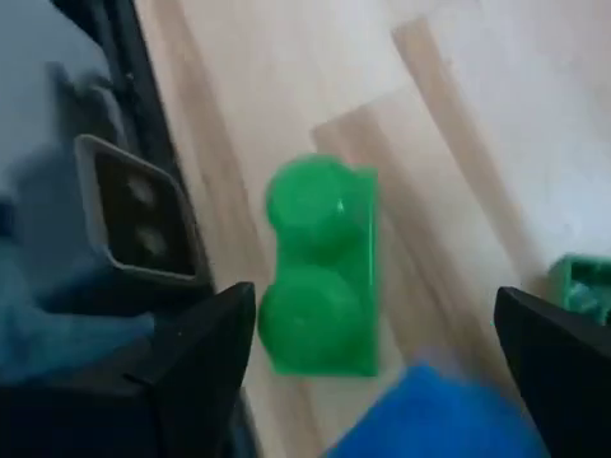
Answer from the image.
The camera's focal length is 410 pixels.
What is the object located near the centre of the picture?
It is a green toy building brick with two round studs.
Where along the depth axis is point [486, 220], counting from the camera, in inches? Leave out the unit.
5.1
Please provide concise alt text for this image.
A gripper's view of a green toy brick on a wooden surface, with a blurred blue object in the foreground.
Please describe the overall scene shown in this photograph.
The photograph looks down on a light wooden surface with a striped grain pattern, seen between the dark fingers of a gripper. A green toy brick lies near the centre, with a blue object at the bottom and part of another green object at the right edge. Blurred dark equipment occupies the left side.
